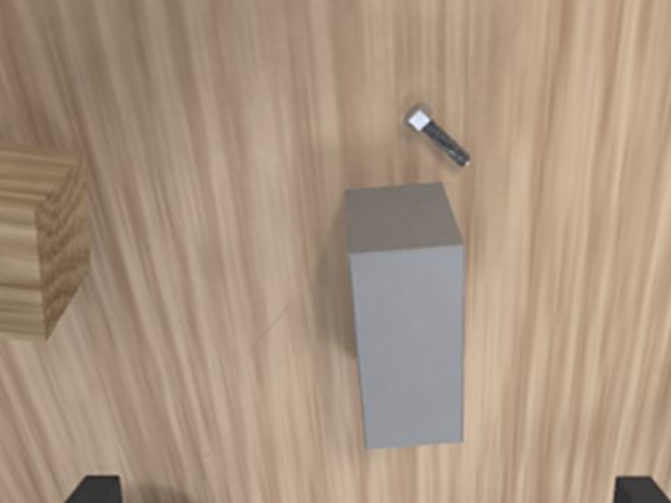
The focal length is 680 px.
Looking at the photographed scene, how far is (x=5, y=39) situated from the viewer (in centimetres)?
16.6

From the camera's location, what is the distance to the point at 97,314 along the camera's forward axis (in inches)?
8.06

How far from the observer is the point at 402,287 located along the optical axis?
0.16m

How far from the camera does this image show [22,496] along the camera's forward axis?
0.24 meters

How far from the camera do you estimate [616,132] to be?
0.585 feet

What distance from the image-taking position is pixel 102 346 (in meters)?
0.21

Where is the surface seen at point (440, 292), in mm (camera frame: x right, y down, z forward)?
(25, 10, 158)

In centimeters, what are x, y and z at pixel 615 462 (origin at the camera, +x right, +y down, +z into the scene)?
(9.9, 7.5, 23.7)

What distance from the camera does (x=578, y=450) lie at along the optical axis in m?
0.23

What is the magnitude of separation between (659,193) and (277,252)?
0.11 metres

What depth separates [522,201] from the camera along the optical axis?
0.19m

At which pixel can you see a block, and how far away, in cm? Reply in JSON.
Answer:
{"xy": [408, 314], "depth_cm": 16.1}

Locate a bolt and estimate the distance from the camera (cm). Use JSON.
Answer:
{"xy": [434, 132], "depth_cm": 17.3}
